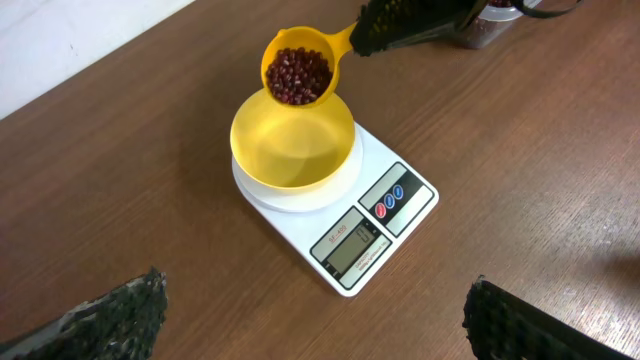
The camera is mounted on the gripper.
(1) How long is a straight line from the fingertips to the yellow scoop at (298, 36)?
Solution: 223mm
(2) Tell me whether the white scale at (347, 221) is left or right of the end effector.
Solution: Right
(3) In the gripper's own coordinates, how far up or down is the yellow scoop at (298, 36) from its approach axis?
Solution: 62mm up
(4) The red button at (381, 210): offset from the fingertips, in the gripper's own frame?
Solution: 65mm right, 108mm down, 225mm forward
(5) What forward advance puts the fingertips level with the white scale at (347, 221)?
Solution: 214mm
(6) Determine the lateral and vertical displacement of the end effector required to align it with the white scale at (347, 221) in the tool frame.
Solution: 28mm right, 115mm down
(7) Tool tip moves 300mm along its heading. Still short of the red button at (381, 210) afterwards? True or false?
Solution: False
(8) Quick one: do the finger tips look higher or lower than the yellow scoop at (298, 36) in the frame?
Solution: Lower
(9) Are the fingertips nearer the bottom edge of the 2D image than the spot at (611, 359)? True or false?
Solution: False
